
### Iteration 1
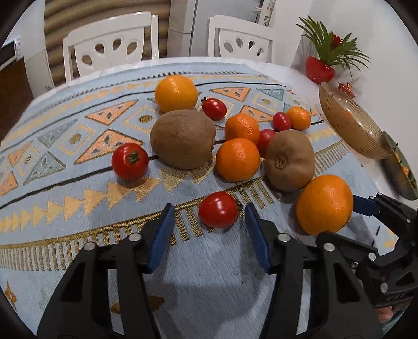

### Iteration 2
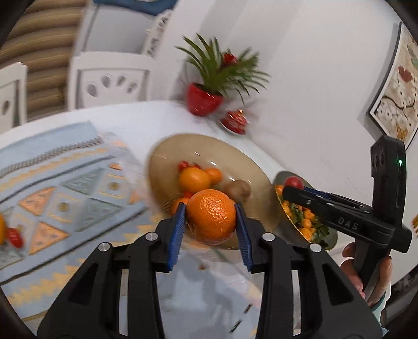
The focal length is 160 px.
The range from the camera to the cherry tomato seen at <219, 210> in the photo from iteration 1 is one hundred eleven millimetres.
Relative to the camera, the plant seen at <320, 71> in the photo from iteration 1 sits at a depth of four hundred ninety-three millimetres.
